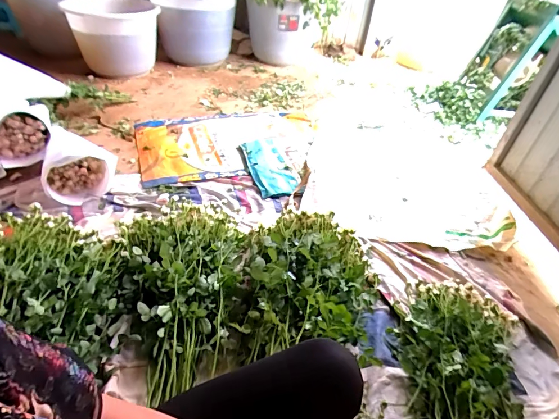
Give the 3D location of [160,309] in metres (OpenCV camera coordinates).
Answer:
(-0.271, 0.228, 0.782)

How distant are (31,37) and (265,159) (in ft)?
5.50

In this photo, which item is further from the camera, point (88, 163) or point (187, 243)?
point (88, 163)

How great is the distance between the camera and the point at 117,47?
1.62 metres

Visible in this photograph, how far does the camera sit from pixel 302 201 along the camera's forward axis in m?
1.32

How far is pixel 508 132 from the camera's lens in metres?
1.50

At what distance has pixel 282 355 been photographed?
451 millimetres

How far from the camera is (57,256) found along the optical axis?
868mm

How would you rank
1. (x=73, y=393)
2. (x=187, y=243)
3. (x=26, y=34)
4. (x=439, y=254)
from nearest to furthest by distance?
(x=73, y=393) → (x=187, y=243) → (x=439, y=254) → (x=26, y=34)

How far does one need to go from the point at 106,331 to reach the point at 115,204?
531 mm

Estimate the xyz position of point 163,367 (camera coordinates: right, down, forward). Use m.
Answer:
(-0.265, 0.363, 0.788)

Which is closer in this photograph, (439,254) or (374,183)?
(439,254)

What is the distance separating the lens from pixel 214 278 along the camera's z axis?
0.91 metres

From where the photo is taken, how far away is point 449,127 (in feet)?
6.88

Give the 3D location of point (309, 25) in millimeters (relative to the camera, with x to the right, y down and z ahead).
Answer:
(206, -1288, 2405)

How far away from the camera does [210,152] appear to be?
157.5 centimetres

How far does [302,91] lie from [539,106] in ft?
4.28

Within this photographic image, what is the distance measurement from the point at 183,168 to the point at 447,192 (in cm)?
113.6

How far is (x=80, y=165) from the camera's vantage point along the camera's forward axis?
119.6 cm

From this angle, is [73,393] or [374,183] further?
[374,183]

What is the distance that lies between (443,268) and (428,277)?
96mm

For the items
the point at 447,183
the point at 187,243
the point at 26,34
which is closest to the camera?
the point at 187,243

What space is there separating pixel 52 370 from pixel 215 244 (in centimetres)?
73.8
